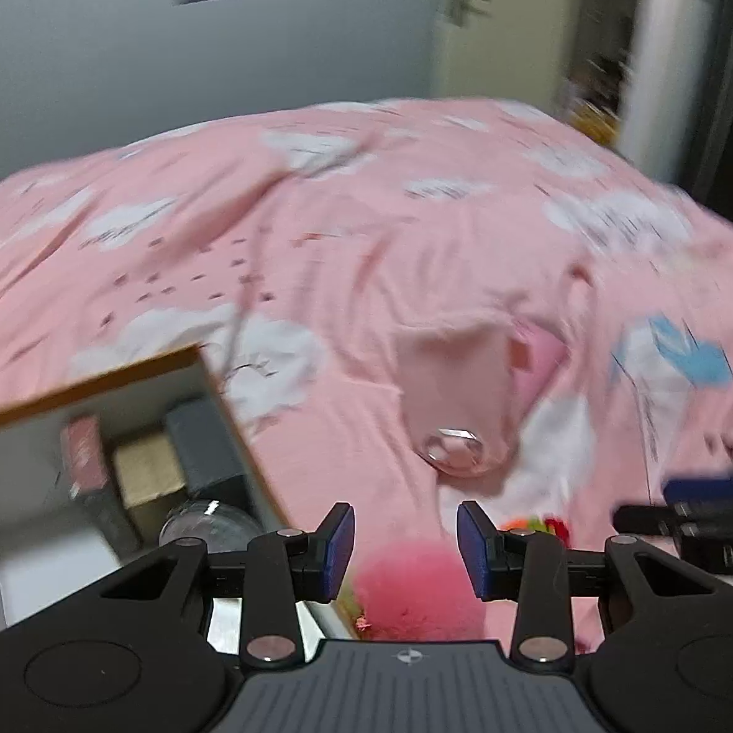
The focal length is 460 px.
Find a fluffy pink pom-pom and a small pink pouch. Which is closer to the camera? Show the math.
Fluffy pink pom-pom: at (411, 589), depth ≈ 23.6 cm
Small pink pouch: at (473, 373), depth ≈ 32.9 cm
Depths: 23.6 < 32.9
Answer: fluffy pink pom-pom
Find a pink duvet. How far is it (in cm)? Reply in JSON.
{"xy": [283, 241], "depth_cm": 54.3}
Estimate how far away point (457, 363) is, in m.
0.332
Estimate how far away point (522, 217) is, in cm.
48.0
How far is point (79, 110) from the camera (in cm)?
124.3
